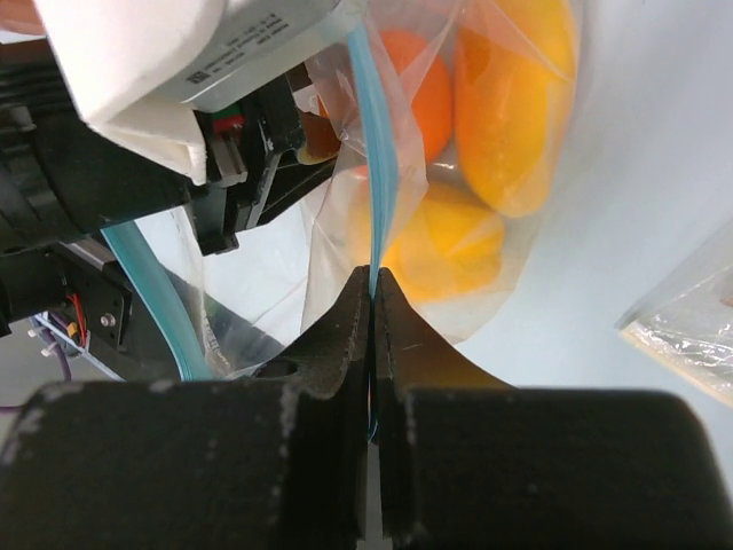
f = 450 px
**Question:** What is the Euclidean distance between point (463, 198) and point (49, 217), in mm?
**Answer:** 205 mm

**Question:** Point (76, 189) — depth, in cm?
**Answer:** 12.9 cm

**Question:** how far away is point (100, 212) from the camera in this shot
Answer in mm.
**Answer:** 136 mm

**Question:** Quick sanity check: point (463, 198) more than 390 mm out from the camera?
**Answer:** no

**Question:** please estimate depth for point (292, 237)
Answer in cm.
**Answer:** 33.0 cm

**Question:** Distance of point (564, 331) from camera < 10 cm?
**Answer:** no

